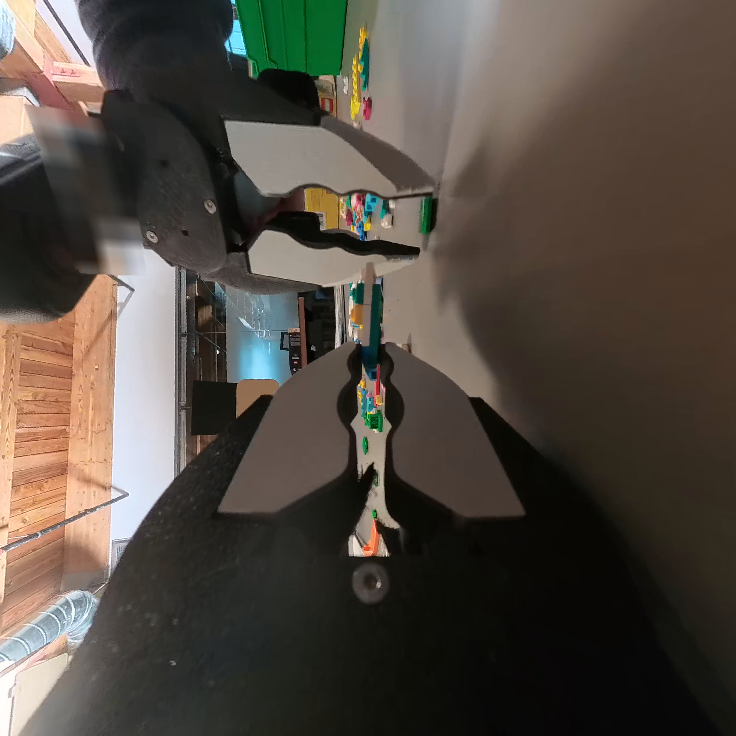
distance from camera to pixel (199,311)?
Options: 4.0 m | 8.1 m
4.0 m
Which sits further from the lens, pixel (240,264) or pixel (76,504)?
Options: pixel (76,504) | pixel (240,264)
pixel (76,504)
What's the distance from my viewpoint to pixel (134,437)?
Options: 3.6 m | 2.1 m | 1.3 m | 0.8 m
3.6 m
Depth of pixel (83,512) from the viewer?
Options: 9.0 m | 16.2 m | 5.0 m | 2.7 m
2.7 m
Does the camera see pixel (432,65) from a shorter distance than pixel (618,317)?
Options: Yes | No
No
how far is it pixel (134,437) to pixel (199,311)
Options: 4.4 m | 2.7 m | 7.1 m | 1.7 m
1.7 m
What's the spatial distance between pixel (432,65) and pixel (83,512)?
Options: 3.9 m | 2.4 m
3.9 m
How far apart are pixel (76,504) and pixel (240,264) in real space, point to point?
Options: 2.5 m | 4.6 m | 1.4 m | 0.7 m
4.6 m
